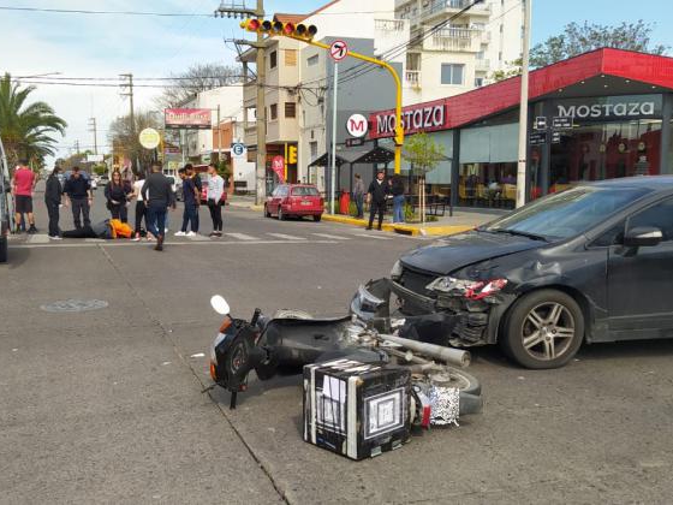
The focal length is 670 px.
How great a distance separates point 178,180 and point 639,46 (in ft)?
112

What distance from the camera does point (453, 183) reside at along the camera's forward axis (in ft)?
94.9

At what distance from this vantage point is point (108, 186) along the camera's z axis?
16.6 m

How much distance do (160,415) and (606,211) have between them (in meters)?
4.14

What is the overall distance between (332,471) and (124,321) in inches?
170

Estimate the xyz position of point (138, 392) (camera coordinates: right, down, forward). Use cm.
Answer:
(-149, 105, 498)

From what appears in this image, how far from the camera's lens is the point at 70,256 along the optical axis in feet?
41.2

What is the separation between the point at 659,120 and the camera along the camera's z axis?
22117mm

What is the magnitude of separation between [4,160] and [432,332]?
33.0 feet

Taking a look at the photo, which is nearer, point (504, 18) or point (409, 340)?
point (409, 340)

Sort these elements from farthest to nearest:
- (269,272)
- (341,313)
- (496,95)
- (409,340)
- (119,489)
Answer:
(496,95) > (269,272) > (341,313) > (409,340) > (119,489)

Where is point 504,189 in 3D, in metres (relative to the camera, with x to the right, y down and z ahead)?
(6.29, -2.38, 25.75)

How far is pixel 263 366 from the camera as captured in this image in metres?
4.74

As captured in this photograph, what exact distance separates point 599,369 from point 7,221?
10534 millimetres

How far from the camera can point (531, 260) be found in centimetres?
558

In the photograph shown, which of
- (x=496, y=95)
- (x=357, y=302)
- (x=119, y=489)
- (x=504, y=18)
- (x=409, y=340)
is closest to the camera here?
(x=119, y=489)

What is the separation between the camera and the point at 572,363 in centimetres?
584

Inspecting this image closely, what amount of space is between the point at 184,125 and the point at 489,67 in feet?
94.7

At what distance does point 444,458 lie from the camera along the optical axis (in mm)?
3922

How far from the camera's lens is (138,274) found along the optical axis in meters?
10.6

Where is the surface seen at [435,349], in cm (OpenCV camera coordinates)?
(65, 64, 447)
